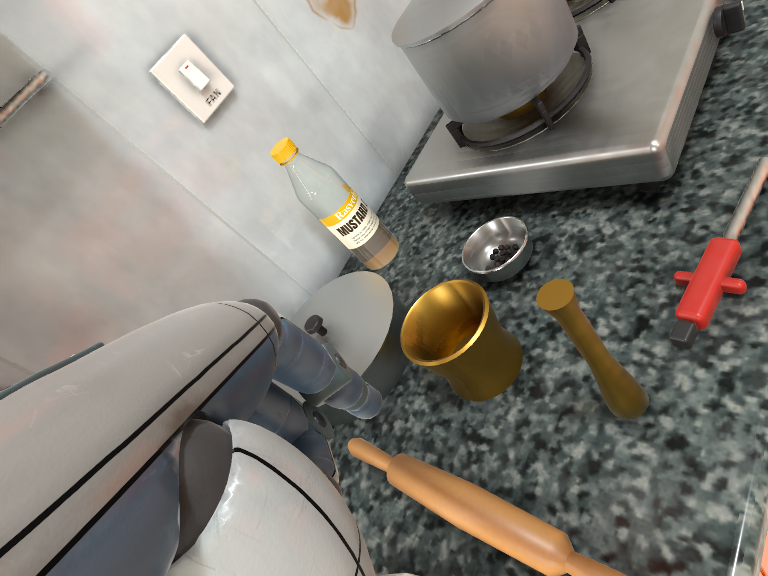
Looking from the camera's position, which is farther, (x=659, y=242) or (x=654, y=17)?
(x=654, y=17)

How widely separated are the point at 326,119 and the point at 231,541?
0.809 meters

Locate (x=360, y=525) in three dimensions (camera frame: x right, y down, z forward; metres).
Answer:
(-0.025, 0.252, 0.522)

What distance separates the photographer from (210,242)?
27.33 inches

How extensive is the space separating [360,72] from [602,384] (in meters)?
0.683

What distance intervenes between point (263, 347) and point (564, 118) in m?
0.571

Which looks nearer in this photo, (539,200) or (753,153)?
(753,153)

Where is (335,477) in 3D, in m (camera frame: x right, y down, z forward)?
(-0.015, 0.058, 0.150)

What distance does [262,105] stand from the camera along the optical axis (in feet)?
2.413

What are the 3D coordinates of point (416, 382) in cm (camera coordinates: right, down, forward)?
(3.9, 11.4, 59.4)

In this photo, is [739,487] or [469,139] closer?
[739,487]

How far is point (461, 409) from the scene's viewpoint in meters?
0.531

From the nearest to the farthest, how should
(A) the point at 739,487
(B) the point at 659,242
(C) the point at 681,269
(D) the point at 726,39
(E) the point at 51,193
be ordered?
1. (A) the point at 739,487
2. (C) the point at 681,269
3. (B) the point at 659,242
4. (E) the point at 51,193
5. (D) the point at 726,39

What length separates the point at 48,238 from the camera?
0.567 metres

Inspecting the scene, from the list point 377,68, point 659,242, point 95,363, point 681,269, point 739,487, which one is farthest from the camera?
point 377,68

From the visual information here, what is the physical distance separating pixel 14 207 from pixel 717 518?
28.34 inches

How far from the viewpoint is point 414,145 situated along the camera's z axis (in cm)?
95.3

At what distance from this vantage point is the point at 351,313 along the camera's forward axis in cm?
64.7

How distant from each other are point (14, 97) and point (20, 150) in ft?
0.231

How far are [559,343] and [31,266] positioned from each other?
589mm

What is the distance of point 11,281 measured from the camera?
546 mm

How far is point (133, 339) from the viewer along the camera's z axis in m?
0.090

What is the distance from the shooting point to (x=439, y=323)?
0.550m
